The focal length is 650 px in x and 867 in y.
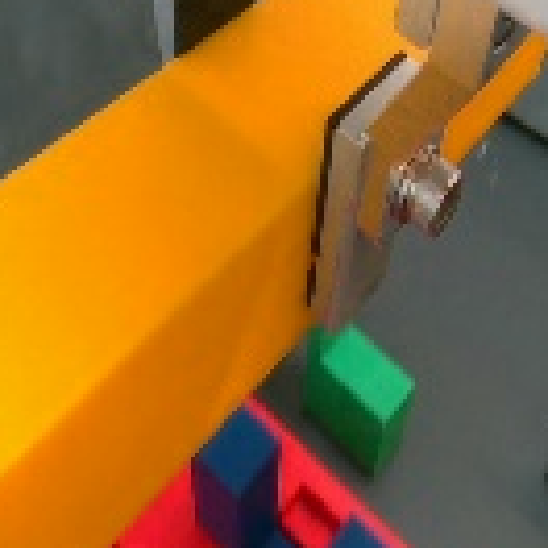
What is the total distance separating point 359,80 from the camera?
0.498 ft

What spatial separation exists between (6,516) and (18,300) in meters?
0.028

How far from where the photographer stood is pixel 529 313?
48.6 cm

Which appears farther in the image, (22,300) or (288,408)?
(288,408)

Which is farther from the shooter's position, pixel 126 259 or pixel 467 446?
pixel 467 446

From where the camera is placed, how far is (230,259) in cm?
11.8

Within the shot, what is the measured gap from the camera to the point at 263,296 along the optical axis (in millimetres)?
134

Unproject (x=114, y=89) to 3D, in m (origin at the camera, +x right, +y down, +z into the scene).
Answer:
(-0.117, -0.100, 0.475)

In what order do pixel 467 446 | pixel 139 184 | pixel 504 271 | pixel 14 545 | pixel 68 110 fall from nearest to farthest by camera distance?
pixel 14 545, pixel 139 184, pixel 467 446, pixel 68 110, pixel 504 271

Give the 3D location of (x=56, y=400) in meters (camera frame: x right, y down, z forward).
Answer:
(-0.034, 0.015, 0.097)

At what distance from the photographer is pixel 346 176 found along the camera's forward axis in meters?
0.124

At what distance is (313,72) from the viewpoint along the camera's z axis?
0.152 meters

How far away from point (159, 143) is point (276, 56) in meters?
0.036

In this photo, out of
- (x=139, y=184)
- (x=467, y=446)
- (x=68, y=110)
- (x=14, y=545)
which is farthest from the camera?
(x=68, y=110)

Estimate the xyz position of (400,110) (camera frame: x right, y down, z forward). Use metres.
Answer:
(0.023, -0.022, 0.123)

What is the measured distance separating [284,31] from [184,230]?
0.057 meters

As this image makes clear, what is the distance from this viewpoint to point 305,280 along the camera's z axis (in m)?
0.147

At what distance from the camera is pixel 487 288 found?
0.498 metres

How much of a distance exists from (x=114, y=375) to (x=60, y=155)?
0.138 feet

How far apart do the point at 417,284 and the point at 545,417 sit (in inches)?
4.51

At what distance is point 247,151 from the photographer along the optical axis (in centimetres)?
13.4

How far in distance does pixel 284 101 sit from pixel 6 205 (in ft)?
0.200

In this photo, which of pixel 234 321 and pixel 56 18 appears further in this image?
pixel 56 18
